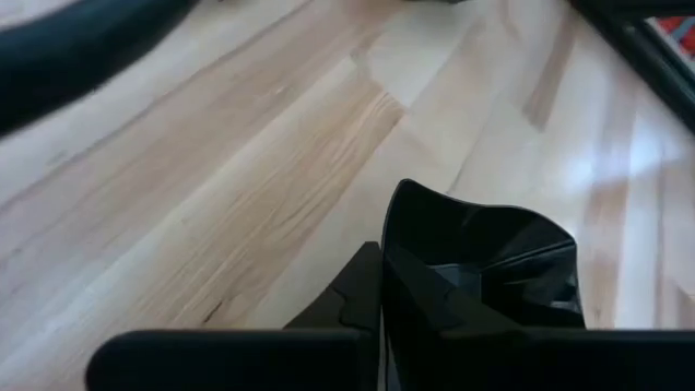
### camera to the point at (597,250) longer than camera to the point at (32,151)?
Yes

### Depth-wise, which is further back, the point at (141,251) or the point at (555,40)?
The point at (555,40)

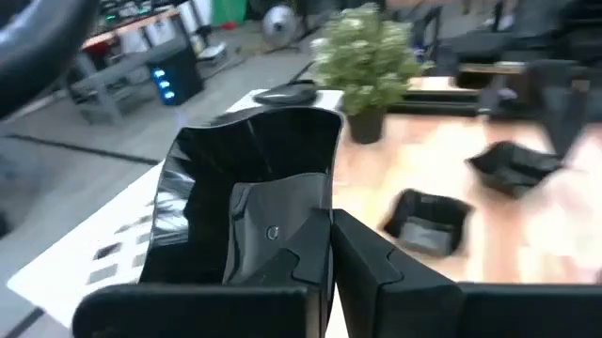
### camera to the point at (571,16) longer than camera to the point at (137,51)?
No

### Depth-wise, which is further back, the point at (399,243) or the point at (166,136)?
The point at (166,136)

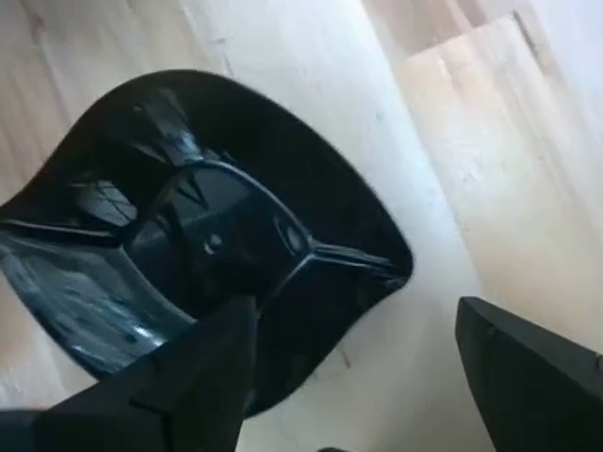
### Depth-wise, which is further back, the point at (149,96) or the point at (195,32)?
The point at (195,32)

